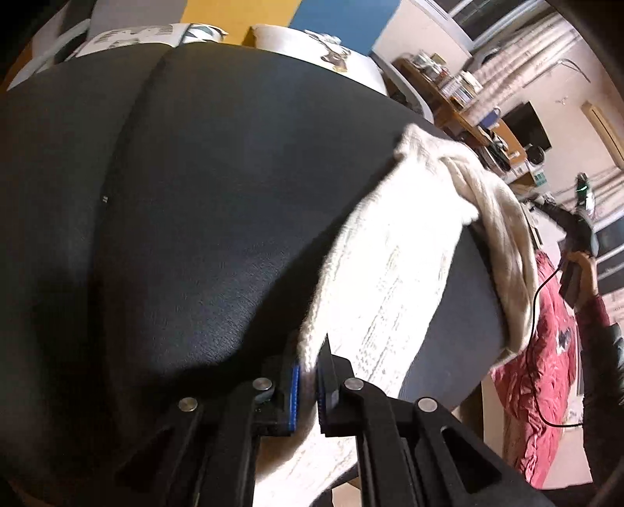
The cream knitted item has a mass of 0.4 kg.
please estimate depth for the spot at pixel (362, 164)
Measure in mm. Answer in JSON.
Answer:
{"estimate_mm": 232}
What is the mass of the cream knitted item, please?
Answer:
0.4 kg
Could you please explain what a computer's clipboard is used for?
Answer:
It temporarily holds copied or cut data so that it can be pasted elsewhere.
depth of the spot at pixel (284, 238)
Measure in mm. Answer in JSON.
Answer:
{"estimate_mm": 164}
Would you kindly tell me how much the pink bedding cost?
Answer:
Sorry, the photo can't show its price.
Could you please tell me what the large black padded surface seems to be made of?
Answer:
It seems to be made of leather or a leather-like material.
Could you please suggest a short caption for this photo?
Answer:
Gripper holding cream knitted fabric
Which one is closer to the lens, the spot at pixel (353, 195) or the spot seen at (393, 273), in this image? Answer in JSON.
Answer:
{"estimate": "spot seen at (393, 273)"}
